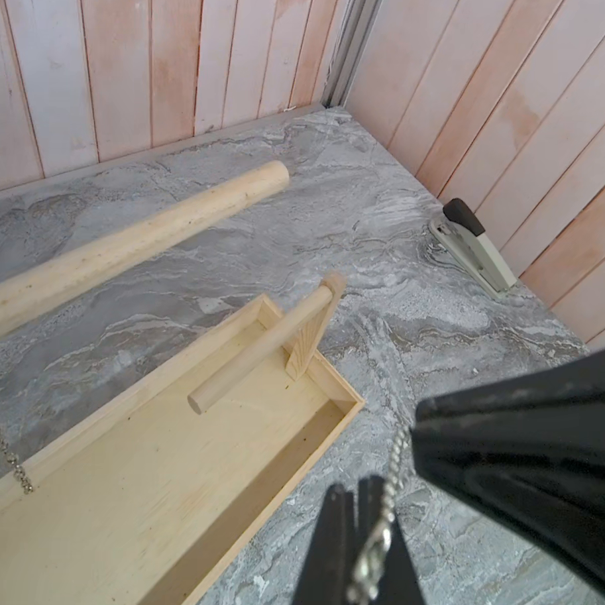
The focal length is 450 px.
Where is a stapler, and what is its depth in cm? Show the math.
Position in the image: (457, 228)
Edge pixels: (442, 211), (510, 288)
Apparent size = √((510 - 442)² + (288 - 211)²) = 103 px
True size ≈ 14.1 cm
Depth = focal length × true size / apparent size = 450 × 14.1 / 103 = 61.6 cm
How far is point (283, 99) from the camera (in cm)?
73.0
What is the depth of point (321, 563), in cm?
7.0
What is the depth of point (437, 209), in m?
0.71
